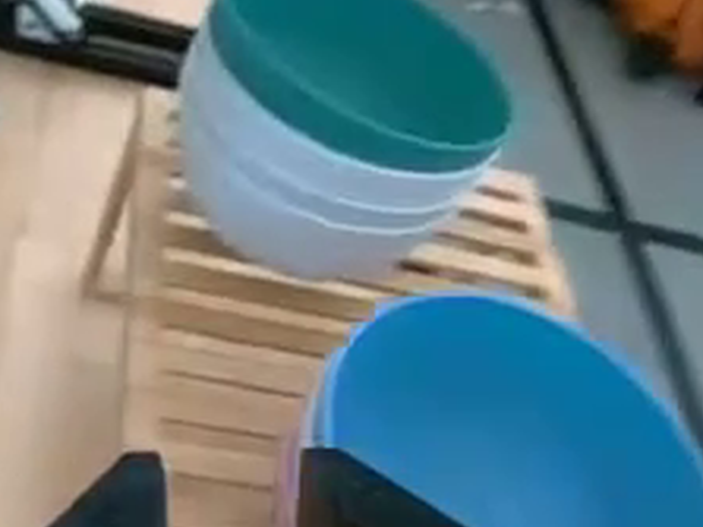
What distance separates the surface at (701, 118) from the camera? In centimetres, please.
313.2 centimetres
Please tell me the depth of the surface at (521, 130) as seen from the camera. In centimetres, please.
274.7 centimetres
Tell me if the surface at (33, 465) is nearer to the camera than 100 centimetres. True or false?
true
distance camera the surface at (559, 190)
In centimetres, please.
261.5 centimetres
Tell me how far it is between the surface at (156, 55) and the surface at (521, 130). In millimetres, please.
1963 millimetres
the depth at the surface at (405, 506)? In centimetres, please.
9.1 centimetres
